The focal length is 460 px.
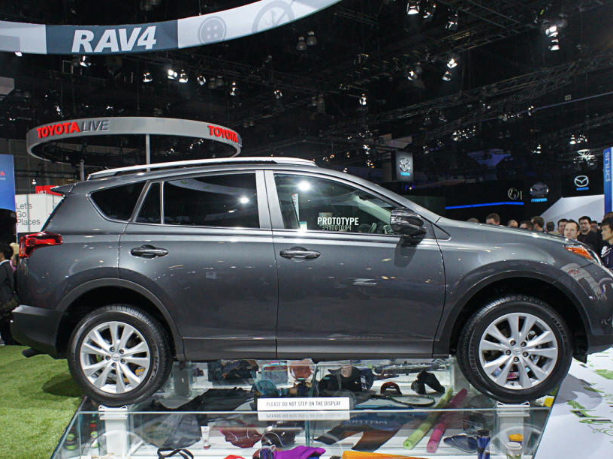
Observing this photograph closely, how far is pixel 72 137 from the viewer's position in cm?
960

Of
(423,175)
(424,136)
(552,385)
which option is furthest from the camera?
(423,175)

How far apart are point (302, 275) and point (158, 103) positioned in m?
17.0

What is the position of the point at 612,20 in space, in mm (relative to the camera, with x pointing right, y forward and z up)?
(7133, 10547, 4874)

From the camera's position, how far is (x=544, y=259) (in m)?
2.90

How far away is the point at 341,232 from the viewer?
3.01 m

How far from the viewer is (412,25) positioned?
11473mm

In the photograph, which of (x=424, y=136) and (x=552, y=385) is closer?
(x=552, y=385)

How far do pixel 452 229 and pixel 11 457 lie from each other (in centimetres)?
318

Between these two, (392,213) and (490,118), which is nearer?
(392,213)

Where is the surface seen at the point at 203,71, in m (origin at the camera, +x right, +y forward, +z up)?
(-2.98, 13.29, 4.57)

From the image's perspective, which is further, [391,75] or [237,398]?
[391,75]

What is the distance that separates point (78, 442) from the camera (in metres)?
2.86

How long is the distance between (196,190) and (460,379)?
2293 mm

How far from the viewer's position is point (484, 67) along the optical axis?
13.7 metres

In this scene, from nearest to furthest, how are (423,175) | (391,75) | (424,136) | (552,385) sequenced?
1. (552,385)
2. (391,75)
3. (424,136)
4. (423,175)

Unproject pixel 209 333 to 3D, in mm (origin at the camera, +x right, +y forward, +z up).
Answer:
(-620, 2956, -669)

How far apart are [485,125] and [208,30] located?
1500 cm

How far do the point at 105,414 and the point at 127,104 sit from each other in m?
16.4

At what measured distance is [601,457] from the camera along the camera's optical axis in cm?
259

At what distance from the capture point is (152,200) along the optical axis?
3131 millimetres

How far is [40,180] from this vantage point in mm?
23888

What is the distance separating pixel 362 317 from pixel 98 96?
55.0 feet
